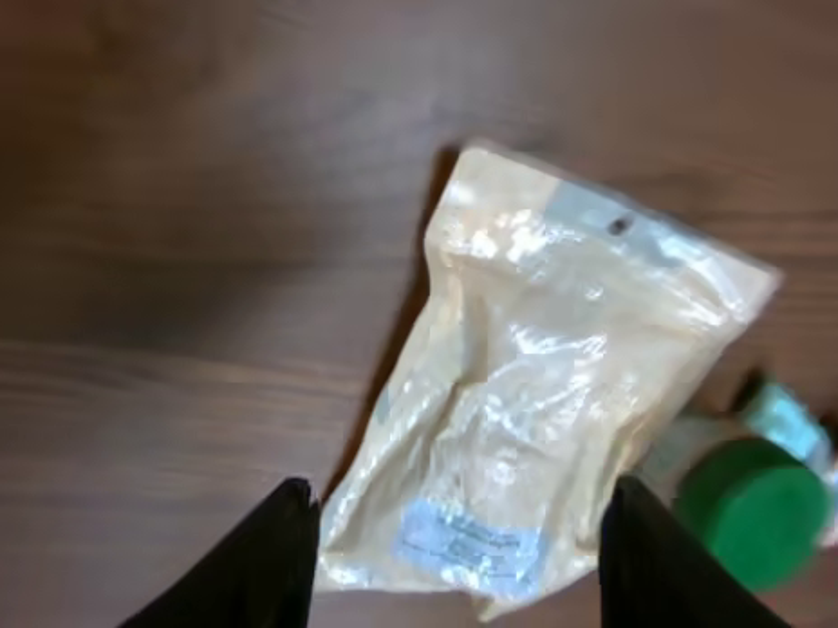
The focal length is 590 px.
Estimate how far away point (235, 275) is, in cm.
24.8
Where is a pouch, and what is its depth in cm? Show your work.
Location: (549, 385)
Edge pixels: (451, 589), (627, 203)
Apparent size = √((627 - 451)² + (589 - 203)²) = 424 px
Physical size ≈ 20.6 cm
Distance = focal length × physical size / apparent size = 590 × 20.6 / 424 = 28.7 cm
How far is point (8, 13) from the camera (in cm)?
20.1
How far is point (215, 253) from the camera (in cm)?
24.3
